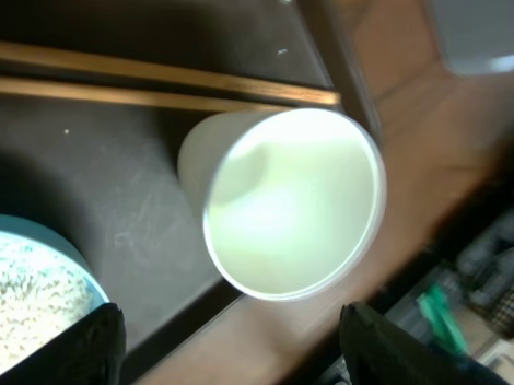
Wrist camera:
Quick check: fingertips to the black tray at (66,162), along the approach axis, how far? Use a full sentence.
To be level with the black tray at (66,162), the gripper must still advance 0.097m.
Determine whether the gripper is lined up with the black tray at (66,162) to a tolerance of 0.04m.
No.
